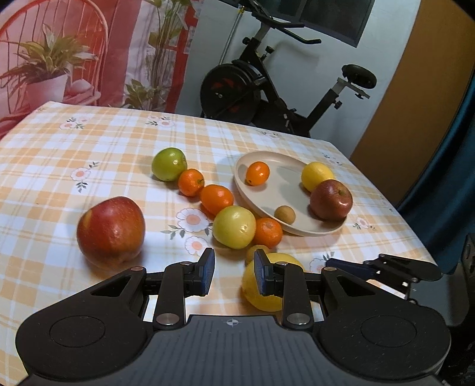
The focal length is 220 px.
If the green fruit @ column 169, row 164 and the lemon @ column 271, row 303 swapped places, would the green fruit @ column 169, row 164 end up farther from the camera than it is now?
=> no
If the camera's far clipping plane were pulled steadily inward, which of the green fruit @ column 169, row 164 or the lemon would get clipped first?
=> the green fruit
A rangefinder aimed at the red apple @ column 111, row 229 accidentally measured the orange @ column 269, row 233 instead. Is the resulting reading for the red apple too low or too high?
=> too high
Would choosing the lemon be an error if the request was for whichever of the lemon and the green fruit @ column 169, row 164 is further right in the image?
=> no
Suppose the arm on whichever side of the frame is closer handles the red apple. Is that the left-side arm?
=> yes
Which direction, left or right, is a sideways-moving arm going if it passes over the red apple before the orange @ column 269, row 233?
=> right
